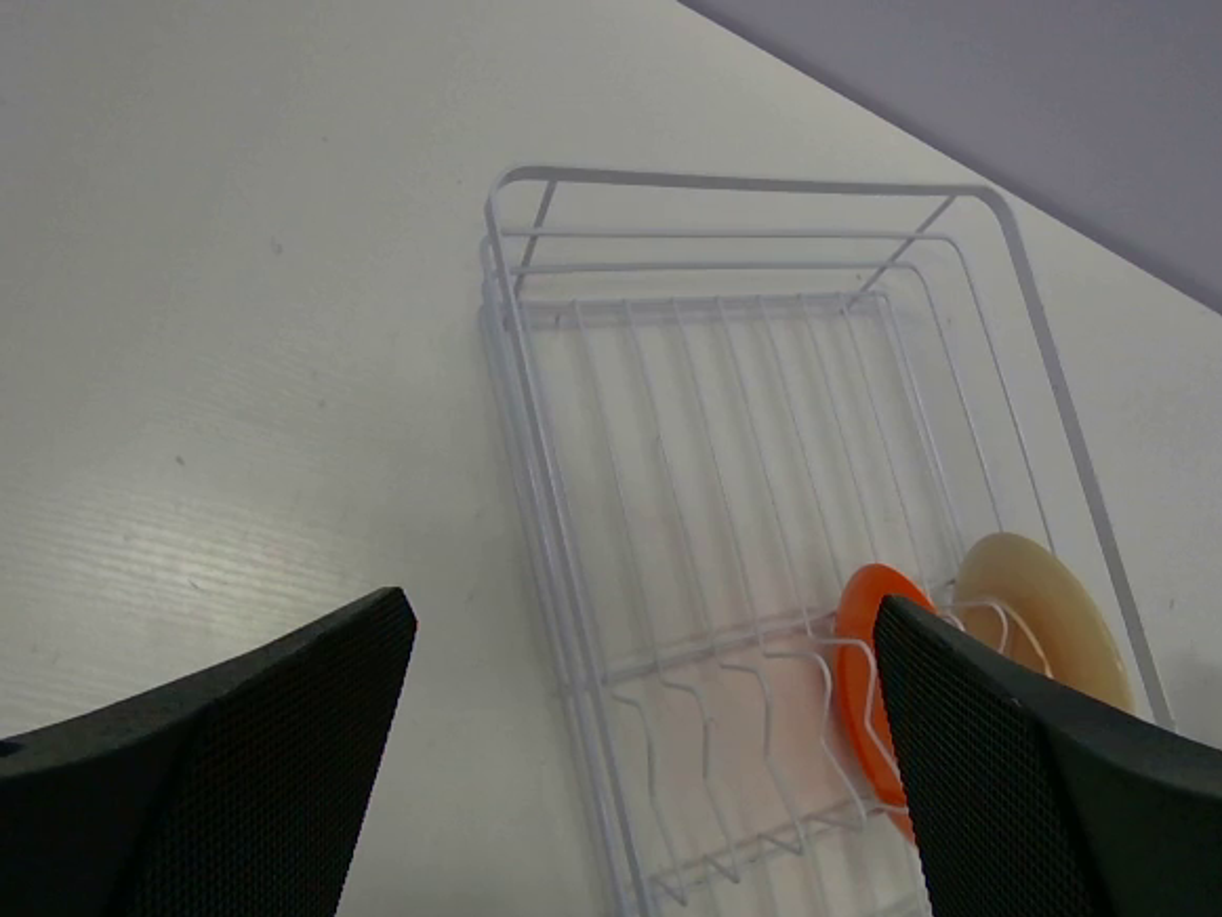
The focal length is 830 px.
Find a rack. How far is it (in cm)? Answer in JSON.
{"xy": [772, 388], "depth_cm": 49.7}
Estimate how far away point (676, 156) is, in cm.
50.5
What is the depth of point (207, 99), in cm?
39.3
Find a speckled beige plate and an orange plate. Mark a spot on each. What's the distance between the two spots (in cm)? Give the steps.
Speckled beige plate: at (1006, 568), depth ≈ 42.7 cm
Orange plate: at (852, 625), depth ≈ 40.3 cm
Difference across the image ≈ 9.0 cm
Depth difference = 42.7 - 40.3 = 2.4 cm
Total distance = √(difference across the image² + depth difference²) = √(9.0² + 2.4²) = 9.3 cm
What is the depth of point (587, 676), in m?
0.406
